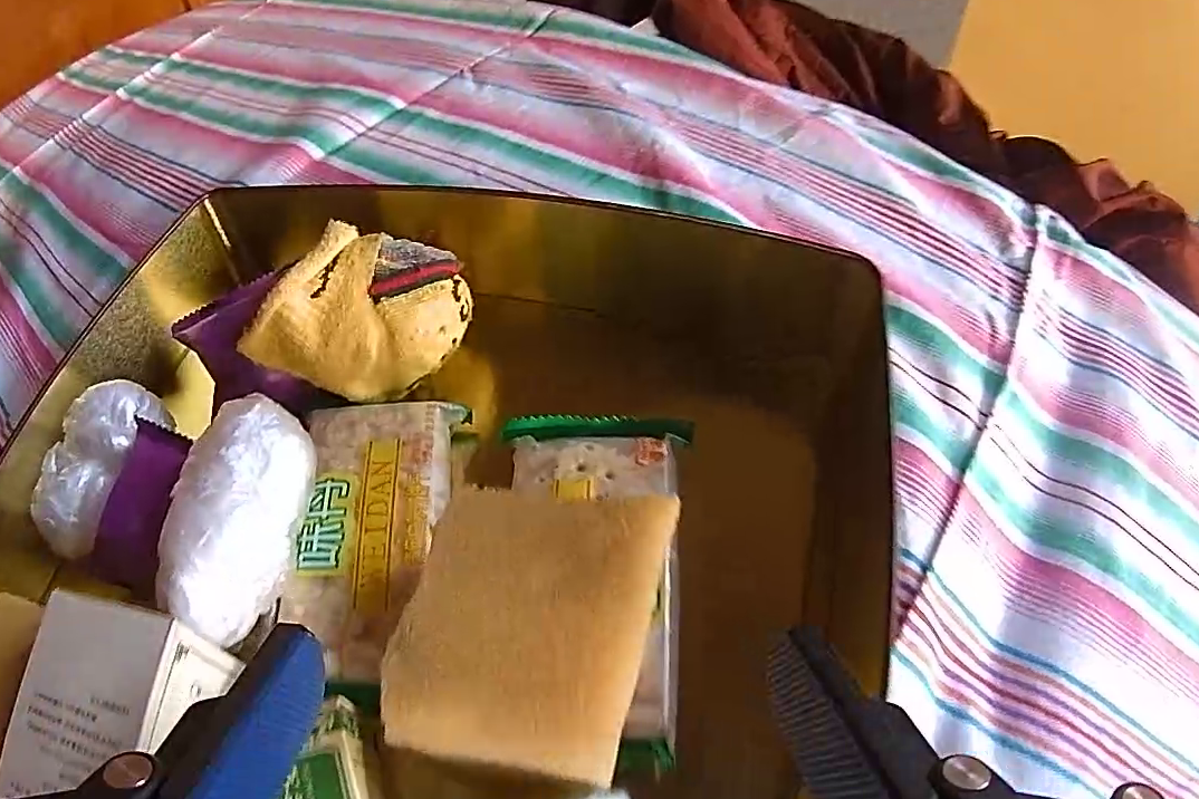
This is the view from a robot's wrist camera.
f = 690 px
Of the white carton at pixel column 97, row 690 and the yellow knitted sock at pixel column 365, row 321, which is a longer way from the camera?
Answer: yellow knitted sock
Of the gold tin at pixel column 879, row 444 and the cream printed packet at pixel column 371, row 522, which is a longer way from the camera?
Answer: cream printed packet
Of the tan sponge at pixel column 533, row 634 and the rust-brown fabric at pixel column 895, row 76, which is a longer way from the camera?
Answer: rust-brown fabric
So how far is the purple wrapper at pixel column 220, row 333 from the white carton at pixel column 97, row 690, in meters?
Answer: 0.146
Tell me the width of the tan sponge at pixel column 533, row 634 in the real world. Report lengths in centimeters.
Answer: 5.3
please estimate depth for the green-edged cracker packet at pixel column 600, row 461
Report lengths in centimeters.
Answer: 20.7
